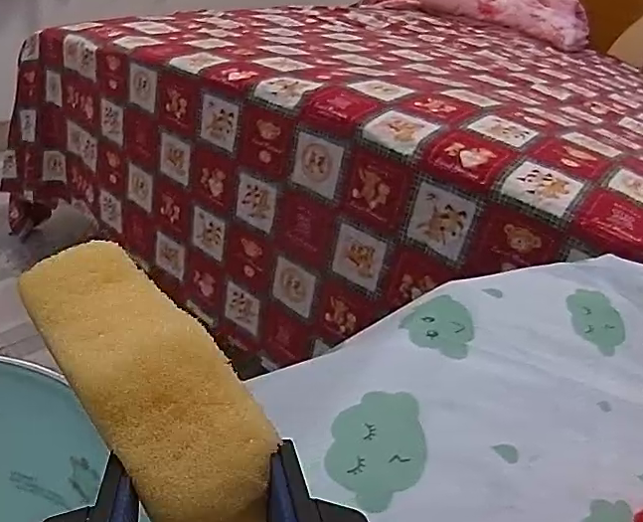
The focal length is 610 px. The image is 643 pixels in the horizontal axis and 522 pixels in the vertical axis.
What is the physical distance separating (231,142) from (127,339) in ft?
2.706

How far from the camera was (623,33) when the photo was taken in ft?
7.204

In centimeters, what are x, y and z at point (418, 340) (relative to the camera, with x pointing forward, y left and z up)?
(33.4, -5.4, -4.3)

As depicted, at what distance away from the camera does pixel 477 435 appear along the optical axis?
0.899ft

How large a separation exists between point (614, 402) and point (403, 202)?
462 millimetres

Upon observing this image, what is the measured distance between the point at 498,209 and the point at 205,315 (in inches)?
24.21

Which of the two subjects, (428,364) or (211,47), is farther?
(211,47)

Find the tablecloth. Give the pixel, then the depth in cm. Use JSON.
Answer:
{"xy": [451, 415], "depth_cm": 28.4}

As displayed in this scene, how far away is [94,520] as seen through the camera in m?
0.085

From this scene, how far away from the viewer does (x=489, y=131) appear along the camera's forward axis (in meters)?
0.756

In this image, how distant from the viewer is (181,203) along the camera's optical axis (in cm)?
104.5

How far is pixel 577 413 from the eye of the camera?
0.995 feet

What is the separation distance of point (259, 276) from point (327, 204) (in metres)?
0.199

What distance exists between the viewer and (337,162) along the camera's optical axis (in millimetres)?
797

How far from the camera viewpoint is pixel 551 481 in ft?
0.849

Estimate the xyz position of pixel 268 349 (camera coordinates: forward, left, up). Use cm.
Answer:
(100.7, 8.6, -14.6)

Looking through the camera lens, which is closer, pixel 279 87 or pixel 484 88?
pixel 279 87

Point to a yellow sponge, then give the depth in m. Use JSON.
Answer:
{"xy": [148, 390], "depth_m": 0.114}
